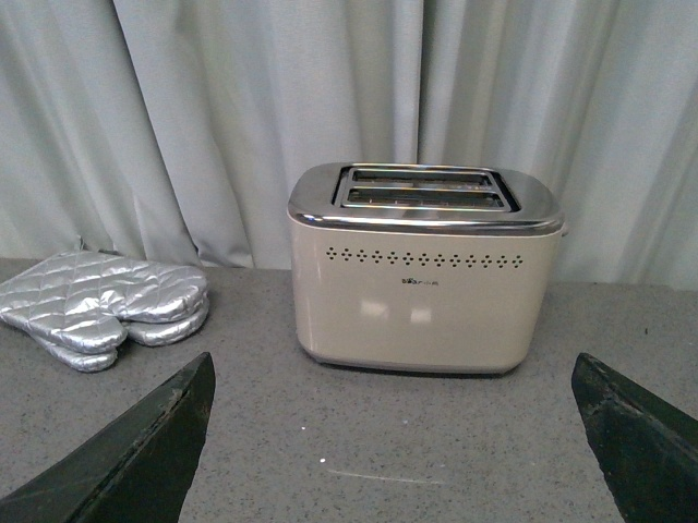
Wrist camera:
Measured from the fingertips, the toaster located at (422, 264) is 28.7 cm away.
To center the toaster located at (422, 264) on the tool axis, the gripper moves 5.5 cm to the right and 11.9 cm down.
